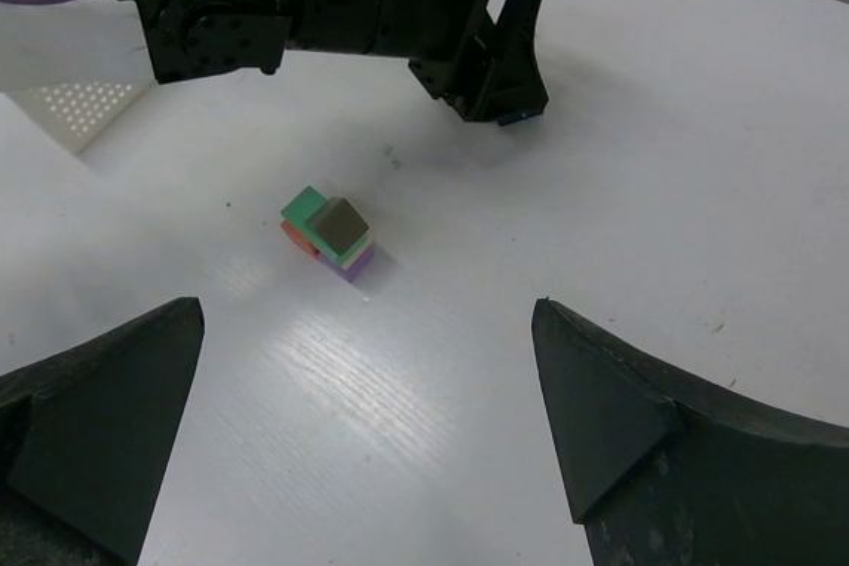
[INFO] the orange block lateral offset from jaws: 7cm to the left
